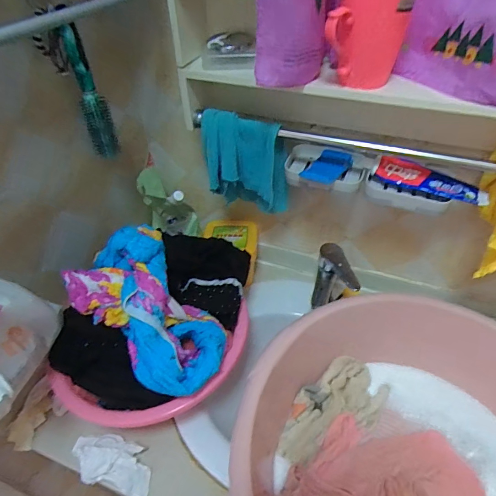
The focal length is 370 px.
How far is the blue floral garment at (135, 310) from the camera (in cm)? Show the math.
Opposite edges: (100, 251), (204, 385)
Physical span across the line of sight ~ 25.3 cm
Span in pixels = sqrt((204 - 100)**2 + (385 - 251)**2) = 170 px
Depth = focal length * physical span / span in pixels = 370 * 25.3 / 170 = 55.1 cm
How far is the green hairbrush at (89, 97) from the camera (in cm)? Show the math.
Opposite edges: (68, 23), (110, 157)
Physical span across the line of sight ~ 21.9 cm
Span in pixels = sqrt((110 - 68)**2 + (157 - 23)**2) = 140 px
Depth = focal length * physical span / span in pixels = 370 * 21.9 / 140 = 57.9 cm
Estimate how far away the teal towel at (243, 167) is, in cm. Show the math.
Opposite edges: (231, 112), (231, 202)
Physical span across the line of sight ~ 15.5 cm
Span in pixels = 202 - 112 = 90 px
Depth = focal length * physical span / span in pixels = 370 * 15.5 / 90 = 63.7 cm
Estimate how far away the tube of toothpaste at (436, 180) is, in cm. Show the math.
Opposite edges: (375, 166), (487, 204)
Physical span across the line of sight ~ 18.1 cm
Span in pixels = sqrt((487 - 375)**2 + (204 - 166)**2) = 118 px
Depth = focal length * physical span / span in pixels = 370 * 18.1 / 118 = 56.8 cm
